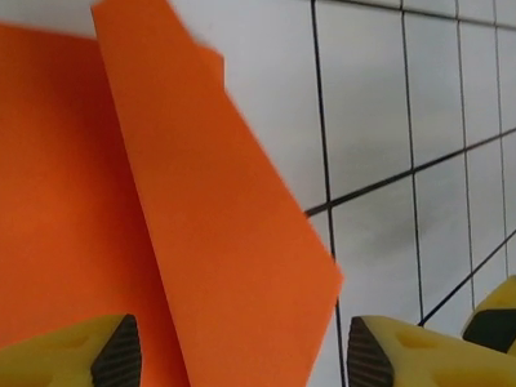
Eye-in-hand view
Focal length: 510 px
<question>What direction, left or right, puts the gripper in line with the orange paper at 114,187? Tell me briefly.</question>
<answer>The orange paper at 114,187? left.</answer>
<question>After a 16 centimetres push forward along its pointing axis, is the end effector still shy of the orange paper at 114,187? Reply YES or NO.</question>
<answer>NO.</answer>
